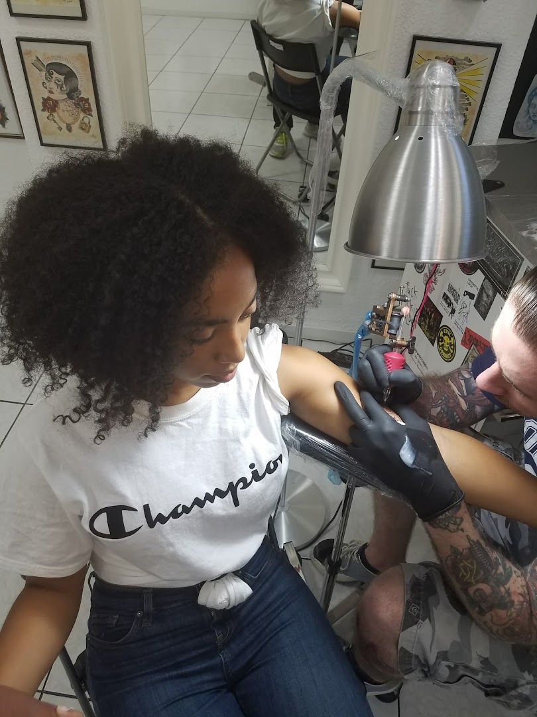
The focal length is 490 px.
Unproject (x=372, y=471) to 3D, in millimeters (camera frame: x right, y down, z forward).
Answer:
(176, 189, 827)

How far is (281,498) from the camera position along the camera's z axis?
150cm

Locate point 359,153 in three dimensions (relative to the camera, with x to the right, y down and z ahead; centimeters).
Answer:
(30, -68, 163)

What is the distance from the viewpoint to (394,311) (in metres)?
0.87

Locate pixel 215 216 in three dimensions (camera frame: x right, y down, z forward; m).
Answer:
(-0.07, -0.18, 0.61)

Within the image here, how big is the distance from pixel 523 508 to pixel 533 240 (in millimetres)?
577

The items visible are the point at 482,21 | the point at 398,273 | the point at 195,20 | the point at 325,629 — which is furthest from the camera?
the point at 195,20

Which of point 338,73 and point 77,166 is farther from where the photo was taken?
point 338,73

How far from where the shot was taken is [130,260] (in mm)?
567

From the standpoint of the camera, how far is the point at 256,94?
3750mm

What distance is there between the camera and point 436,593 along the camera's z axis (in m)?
0.92

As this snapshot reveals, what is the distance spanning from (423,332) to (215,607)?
1148mm

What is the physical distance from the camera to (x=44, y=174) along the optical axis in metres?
0.70

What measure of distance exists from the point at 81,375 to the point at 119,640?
0.49 metres

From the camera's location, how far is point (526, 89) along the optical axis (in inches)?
59.4

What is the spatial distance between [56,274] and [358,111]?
1.33 m

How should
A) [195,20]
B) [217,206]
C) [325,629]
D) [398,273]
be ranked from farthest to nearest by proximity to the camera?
[195,20], [398,273], [325,629], [217,206]

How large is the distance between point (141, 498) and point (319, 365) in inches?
15.1

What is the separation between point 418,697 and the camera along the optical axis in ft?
4.07

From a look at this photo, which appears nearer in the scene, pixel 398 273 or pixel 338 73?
pixel 338 73

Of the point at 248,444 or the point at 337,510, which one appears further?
the point at 337,510

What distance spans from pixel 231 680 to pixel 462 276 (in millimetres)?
1132

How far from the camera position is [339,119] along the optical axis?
3023 mm
